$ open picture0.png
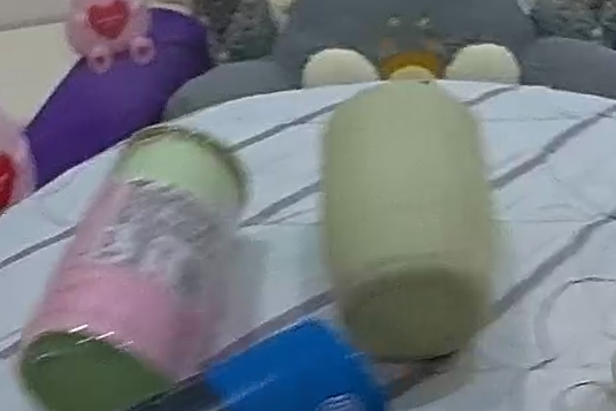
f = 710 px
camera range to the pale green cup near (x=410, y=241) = 9.9 inches
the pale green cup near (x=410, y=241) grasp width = 2.8 inches
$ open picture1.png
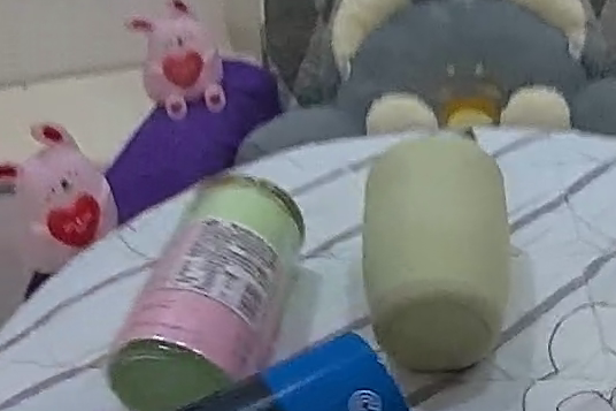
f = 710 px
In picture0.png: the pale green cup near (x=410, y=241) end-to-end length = 4.8 inches
